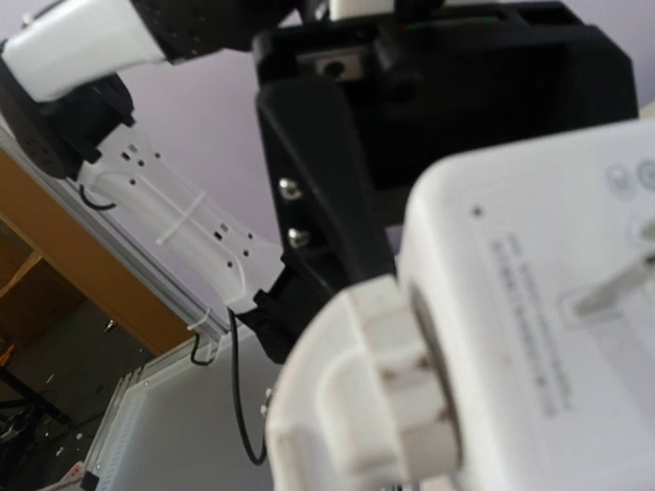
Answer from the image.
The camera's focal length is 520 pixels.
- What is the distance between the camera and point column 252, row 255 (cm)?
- 46 cm.
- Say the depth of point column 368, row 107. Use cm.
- 14 cm.
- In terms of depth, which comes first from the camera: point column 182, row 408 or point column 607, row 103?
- Point column 607, row 103.
